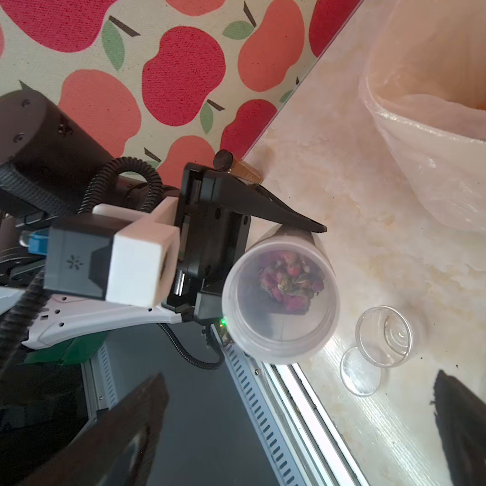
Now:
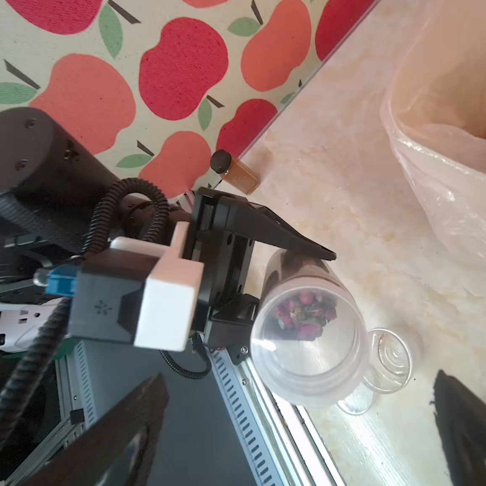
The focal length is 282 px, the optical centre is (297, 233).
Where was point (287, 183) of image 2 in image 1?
[288, 177]
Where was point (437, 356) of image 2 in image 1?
[442, 334]
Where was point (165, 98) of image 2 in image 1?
[167, 105]
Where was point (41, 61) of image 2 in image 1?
[52, 79]
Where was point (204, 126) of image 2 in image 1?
[207, 129]
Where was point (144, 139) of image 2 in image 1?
[151, 146]
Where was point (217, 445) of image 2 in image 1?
[234, 435]
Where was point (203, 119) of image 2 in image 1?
[205, 123]
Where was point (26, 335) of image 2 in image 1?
[48, 331]
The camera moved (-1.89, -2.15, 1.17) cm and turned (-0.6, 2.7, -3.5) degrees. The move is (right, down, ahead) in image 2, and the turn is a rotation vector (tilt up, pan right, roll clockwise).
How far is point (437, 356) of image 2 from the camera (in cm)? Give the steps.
In image 1: (442, 334)
Lens distortion: small, but non-square pixels can throw off triangulation
Estimated depth ≈ 38.9 cm
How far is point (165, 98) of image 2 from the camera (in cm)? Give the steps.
In image 1: (167, 105)
Lens distortion: small, but non-square pixels can throw off triangulation
Estimated depth ≈ 54.7 cm
